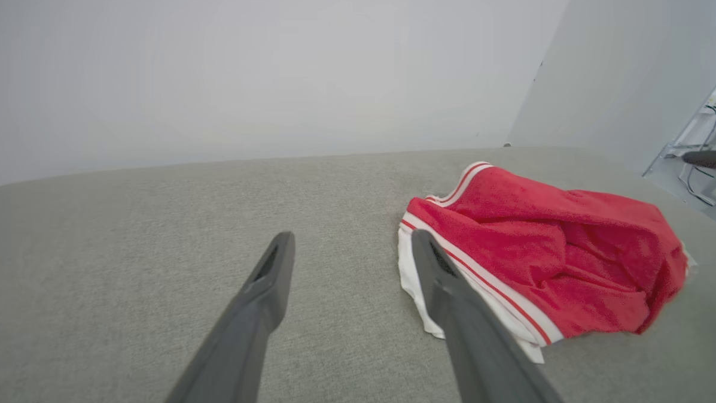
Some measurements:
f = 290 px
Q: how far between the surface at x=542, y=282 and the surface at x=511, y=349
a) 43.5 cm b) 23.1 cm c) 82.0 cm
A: b
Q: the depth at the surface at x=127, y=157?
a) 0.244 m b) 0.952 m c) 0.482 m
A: c
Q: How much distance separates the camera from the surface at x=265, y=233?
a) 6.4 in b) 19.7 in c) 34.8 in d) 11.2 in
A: d
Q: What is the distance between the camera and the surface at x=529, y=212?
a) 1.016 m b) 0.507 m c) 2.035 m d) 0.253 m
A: d
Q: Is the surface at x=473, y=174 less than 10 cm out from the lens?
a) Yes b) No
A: b
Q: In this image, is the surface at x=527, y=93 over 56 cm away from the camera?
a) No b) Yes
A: b
